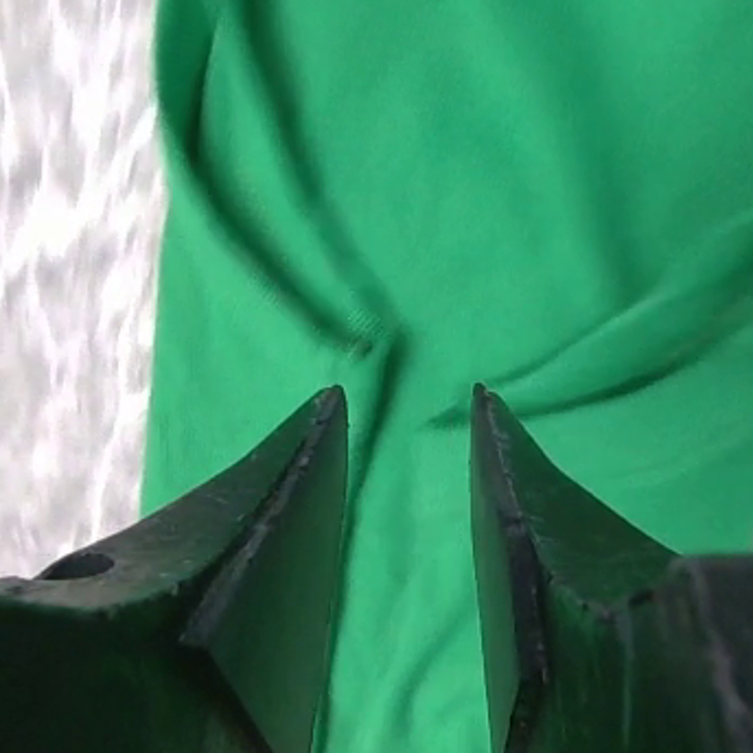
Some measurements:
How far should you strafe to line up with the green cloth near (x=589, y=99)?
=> right 1.6 in
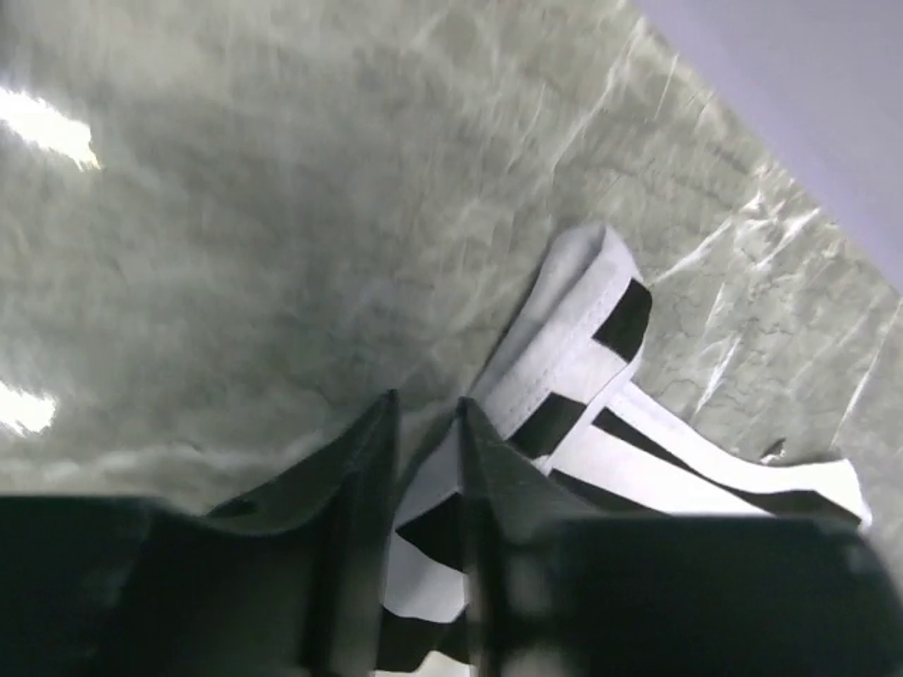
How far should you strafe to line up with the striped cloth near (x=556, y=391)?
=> right 1.4 in
